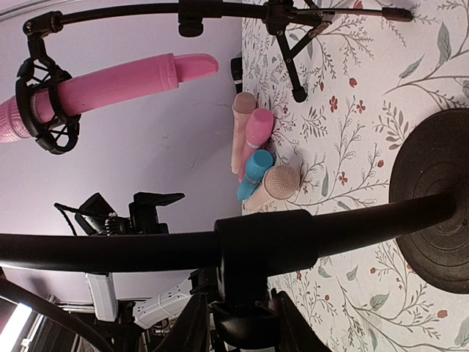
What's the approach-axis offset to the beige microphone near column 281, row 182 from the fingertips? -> 8.6 inches
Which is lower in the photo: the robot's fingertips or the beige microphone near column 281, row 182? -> The robot's fingertips
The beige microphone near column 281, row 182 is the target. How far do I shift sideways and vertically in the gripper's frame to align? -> Right 2.3 inches, down 2.2 inches
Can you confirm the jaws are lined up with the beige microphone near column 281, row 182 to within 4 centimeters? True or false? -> False
